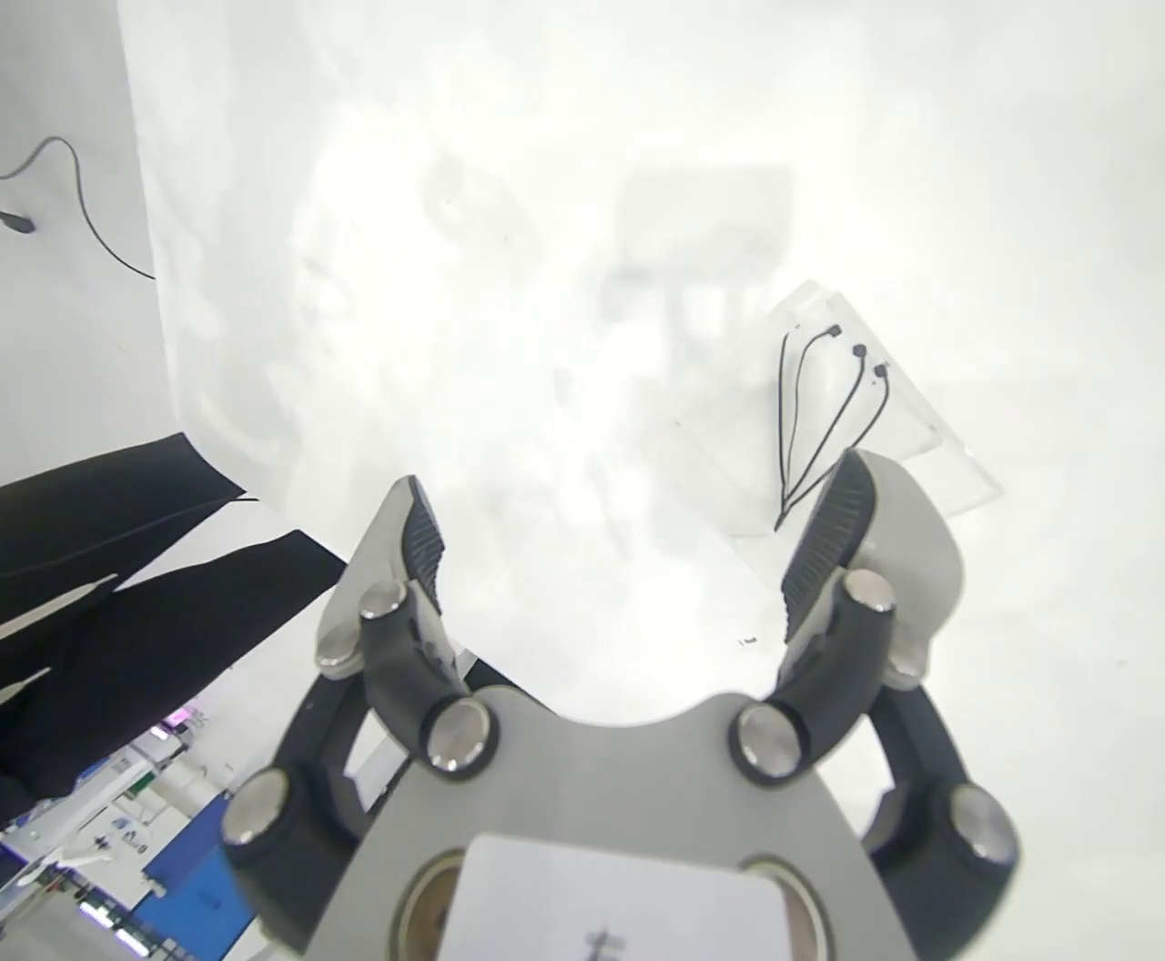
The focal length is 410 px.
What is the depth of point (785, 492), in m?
0.203
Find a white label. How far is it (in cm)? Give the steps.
Pixel: (528, 899)
Edges: (454, 897), (783, 897)
Size in pixels = 783 - 454 = 329 px
Actual size: about 3.6 cm
Depth = focal length * actual size / size in pixels = 410 * 3.6 / 329 = 4.5 cm
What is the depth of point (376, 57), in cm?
17.7
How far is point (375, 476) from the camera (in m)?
0.292
